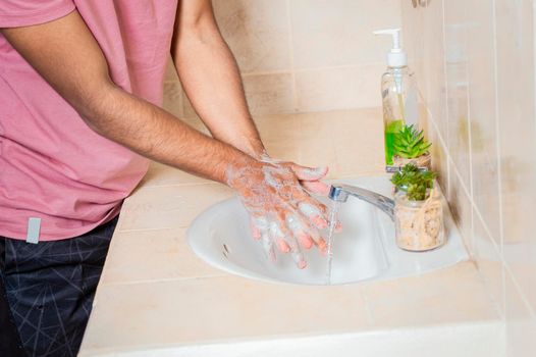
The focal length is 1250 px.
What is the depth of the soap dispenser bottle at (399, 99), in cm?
204.2
